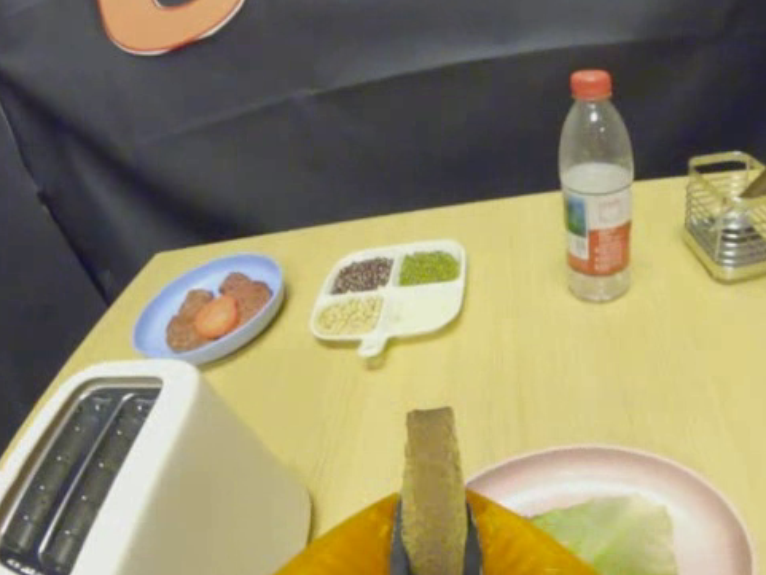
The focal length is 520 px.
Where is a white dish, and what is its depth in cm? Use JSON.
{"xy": [416, 306], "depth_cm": 50.6}
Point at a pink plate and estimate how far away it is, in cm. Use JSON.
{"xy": [558, 478], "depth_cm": 30.7}
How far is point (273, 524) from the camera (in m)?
0.256
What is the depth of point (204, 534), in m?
0.193
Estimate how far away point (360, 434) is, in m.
0.387
